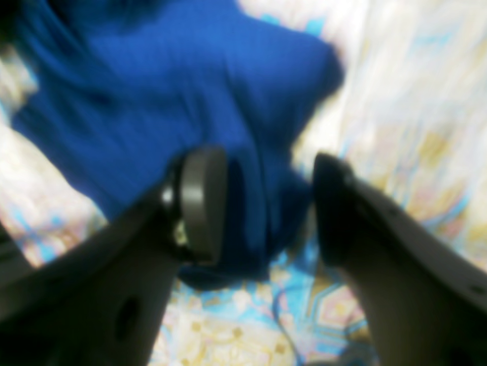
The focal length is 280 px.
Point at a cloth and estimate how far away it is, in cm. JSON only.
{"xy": [173, 77], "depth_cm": 18.5}
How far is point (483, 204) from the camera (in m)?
0.182
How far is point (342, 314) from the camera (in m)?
0.202
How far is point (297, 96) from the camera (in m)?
0.181
